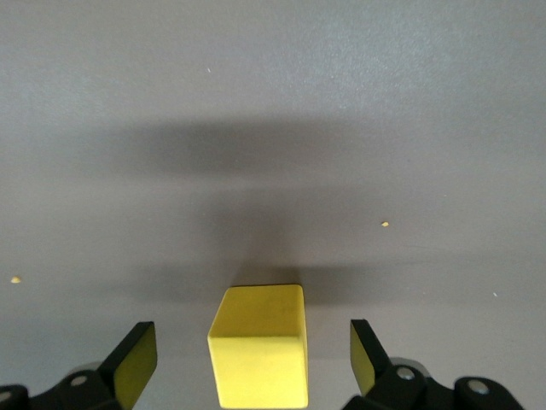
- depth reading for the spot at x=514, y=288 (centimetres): 19.7
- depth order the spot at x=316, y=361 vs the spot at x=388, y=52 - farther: spot at x=316, y=361
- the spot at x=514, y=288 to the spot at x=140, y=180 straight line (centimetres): 23.6
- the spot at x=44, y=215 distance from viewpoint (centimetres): 21.3
